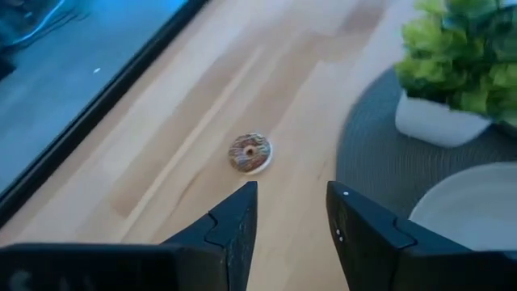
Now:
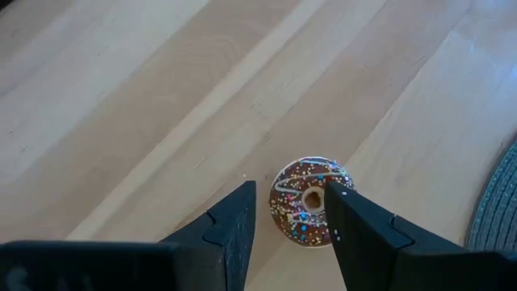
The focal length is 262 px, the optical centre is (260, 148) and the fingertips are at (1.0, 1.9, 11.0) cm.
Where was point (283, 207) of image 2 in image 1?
[232, 155]
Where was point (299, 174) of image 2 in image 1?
[240, 139]
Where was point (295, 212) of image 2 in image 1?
[238, 156]
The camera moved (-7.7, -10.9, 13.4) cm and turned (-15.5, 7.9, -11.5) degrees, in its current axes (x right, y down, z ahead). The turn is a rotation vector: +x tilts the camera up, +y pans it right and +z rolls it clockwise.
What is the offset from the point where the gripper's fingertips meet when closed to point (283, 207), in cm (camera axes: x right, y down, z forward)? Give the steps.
In image 1: (232, 155)
Lens distortion: small
With the camera's turn undone = (232, 155) rotated by (15.5, -7.9, 11.5) degrees = (200, 72)
Shift in y = 72 - 207 = -135 px
Pixels from centre = 72 - 148 = -76 px
Depth = (focal length * move down - pixels from centre * move ahead) / shift = (262 * (-10.9) - (-76) * 13.4) / (-135) = (-2855.8 - (-1018.4)) / (-135) = -1837.4 / (-135) = 13.6 cm
Right of the camera = (x - centre x) * depth / focal length = (283 - 260) * 13.6 / 262 = 1.2 cm
Down from the camera = (y - centre y) * depth / focal length = (207 - 148) * 13.6 / 262 = 3.1 cm
Offset = (right, down, depth) - fingertips = (1.2, 3.1, 13.6) - (1.0, 1.9, 11.0) = (0.2, 1.2, 2.6) cm
Between the fingers? no
